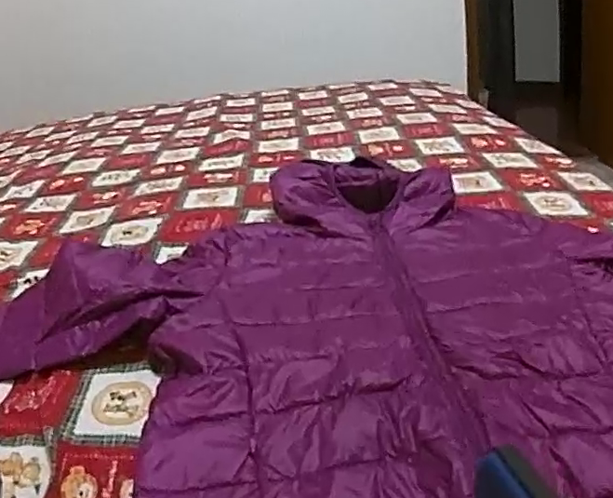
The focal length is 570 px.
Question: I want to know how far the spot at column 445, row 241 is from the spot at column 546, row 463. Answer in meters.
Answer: Just about 0.285 meters.

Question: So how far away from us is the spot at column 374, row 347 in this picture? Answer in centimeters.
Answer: Looks like 43.6 centimeters.

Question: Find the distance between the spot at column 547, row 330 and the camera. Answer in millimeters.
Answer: Somewhere near 432 millimeters.

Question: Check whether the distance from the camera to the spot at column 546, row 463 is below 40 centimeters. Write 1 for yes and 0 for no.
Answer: 1

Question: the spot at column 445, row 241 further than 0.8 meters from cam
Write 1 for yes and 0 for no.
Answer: 0

